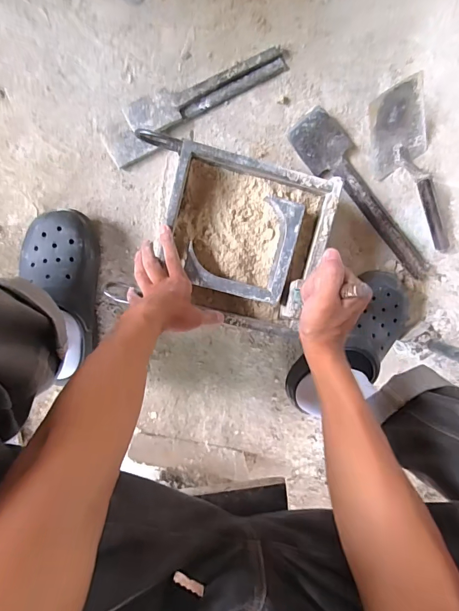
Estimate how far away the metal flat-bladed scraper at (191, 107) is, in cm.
62.4
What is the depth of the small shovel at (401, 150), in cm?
63.5
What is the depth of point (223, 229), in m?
0.521
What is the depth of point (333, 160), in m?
0.647
